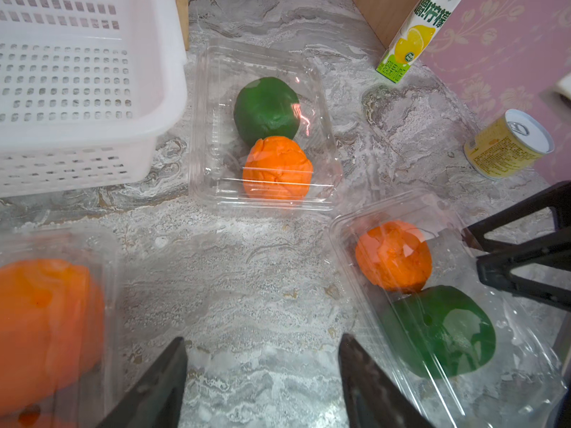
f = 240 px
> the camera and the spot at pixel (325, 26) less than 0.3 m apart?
nope
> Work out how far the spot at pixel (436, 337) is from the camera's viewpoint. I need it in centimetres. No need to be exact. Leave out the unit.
19
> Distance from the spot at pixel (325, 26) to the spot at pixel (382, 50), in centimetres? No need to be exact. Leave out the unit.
12
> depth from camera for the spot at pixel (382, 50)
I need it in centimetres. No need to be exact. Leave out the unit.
47
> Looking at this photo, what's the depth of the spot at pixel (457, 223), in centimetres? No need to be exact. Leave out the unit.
34
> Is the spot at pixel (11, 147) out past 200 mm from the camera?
nope
